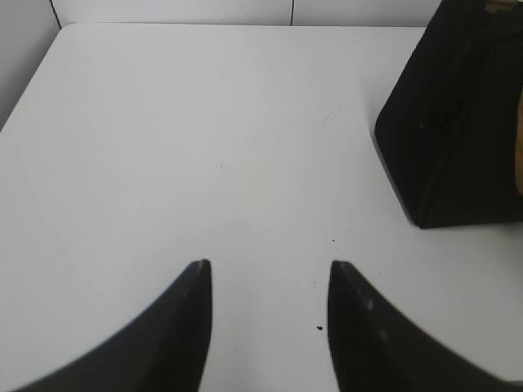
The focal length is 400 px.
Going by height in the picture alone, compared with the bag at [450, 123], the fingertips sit lower.
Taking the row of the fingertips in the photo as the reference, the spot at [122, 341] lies below it.
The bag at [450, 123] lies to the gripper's right.
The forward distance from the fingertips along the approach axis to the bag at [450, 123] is 24 centimetres.
